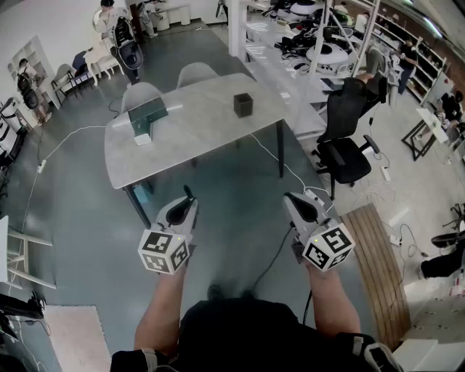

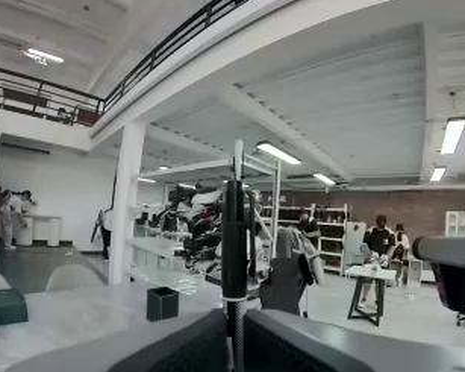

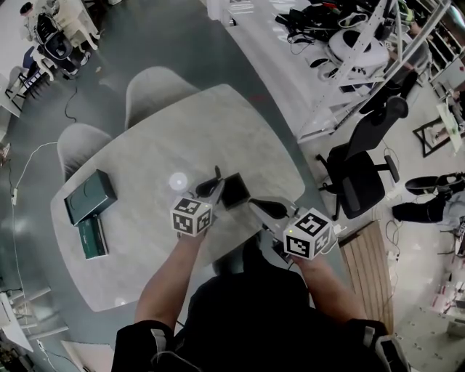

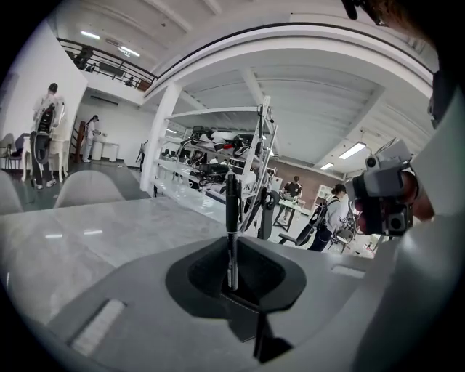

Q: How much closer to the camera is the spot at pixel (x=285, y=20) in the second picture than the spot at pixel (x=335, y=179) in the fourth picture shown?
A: 8.9 ft.
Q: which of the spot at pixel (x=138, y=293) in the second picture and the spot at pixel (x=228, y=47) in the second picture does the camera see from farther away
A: The spot at pixel (x=228, y=47) in the second picture.
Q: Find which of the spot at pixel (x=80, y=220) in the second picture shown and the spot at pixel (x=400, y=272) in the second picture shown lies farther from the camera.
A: The spot at pixel (x=80, y=220) in the second picture shown.
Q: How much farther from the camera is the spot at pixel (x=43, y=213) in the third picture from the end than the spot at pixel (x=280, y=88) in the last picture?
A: 11.2 ft.
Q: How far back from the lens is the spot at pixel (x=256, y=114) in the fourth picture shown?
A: 3.2 ft.
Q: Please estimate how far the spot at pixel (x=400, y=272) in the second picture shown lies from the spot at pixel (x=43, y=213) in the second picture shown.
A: 31.0 ft.
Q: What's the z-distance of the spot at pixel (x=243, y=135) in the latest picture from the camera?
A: 3.6 ft.
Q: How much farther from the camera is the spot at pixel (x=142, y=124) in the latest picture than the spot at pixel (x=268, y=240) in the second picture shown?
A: 6.1 ft.
